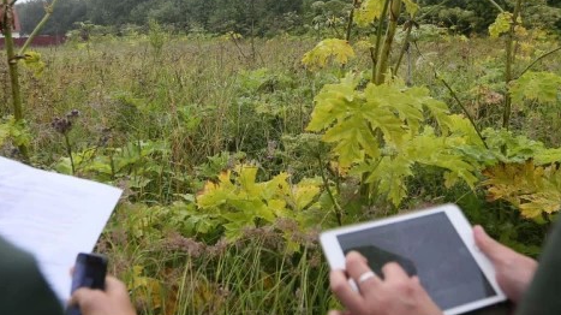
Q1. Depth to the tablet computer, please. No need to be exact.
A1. 750 millimetres.

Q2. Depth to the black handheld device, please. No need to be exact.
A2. 769 millimetres.

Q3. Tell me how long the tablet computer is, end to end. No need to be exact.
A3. 224 millimetres.

